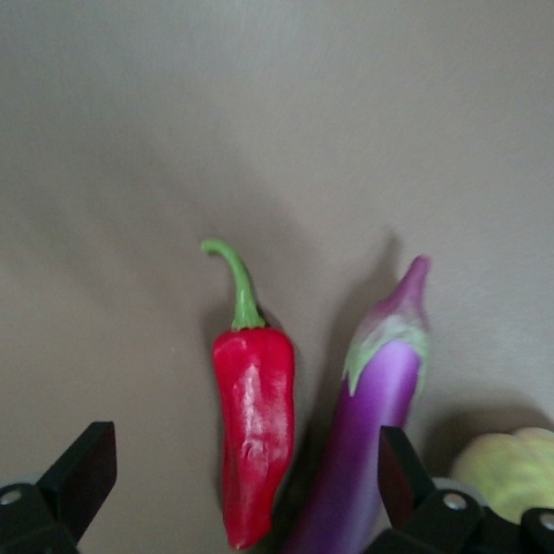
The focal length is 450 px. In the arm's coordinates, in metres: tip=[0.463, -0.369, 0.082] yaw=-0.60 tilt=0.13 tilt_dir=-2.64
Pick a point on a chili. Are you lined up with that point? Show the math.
Chili: pixel (253, 416)
Where the gripper would land: (260, 391)
Offset right in the picture ≈ -0.004 m
Offset up in the picture ≈ -0.012 m
Picture right, in the arm's axes = (cos(yaw), sin(yaw)) = (cos(-0.60), sin(-0.60)) = (0.825, -0.565)
Picture up, in the arm's axes = (-sin(yaw), cos(yaw)) = (0.565, 0.825)
Move = offset right * picture right + offset up * picture up = -0.004 * (0.825, -0.565) + (-0.012) * (0.565, 0.825) = (-0.010, -0.008) m
Goal = tip + move = (0.463, -0.369) + (-0.010, -0.008) = (0.453, -0.377) m
Distance to move = sqrt((-0.010)^2 + (-0.008)^2) = 0.013 m
Lined up (within 0.02 m)? 0.013 < 0.02, so yes
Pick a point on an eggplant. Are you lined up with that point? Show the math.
Eggplant: pixel (376, 404)
Where the gripper would land: (260, 391)
Offset right in the picture ≈ 0.054 m
Offset up in the picture ≈ -0.004 m
Picture right, in the arm's axes = (cos(yaw), sin(yaw)) = (cos(-0.60), sin(-0.60)) = (0.825, -0.565)
Picture up, in the arm's axes = (-sin(yaw), cos(yaw)) = (0.565, 0.825)
Move = offset right * picture right + offset up * picture up = 0.054 * (0.825, -0.565) + (-0.004) * (0.565, 0.825) = (0.042, -0.034) m
Goal = tip + move = (0.463, -0.369) + (0.042, -0.034) = (0.505, -0.403) m
Distance to move = sqrt(0.042^2 + (-0.034)^2) = 0.054 m
Lined up (within 0.02 m)? 0.054 >= 0.02, so no
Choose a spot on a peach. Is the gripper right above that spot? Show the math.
Peach: pixel (538, 473)
Where the gripper would land: (260, 391)
Offset right in the picture ≈ 0.132 m
Offset up in the picture ≈ -0.041 m
Picture right, in the arm's axes = (cos(yaw), sin(yaw)) = (cos(-0.60), sin(-0.60)) = (0.825, -0.565)
Picture up, in the arm's axes = (-sin(yaw), cos(yaw)) = (0.565, 0.825)
Move = offset right * picture right + offset up * picture up = 0.132 * (0.825, -0.565) + (-0.041) * (0.565, 0.825) = (0.086, -0.108) m
Goal = tip + move = (0.463, -0.369) + (0.086, -0.108) = (0.549, -0.477) m
Distance to move = sqrt(0.086^2 + (-0.108)^2) = 0.138 m
Lined up (within 0.02 m)? 0.138 >= 0.02, so no
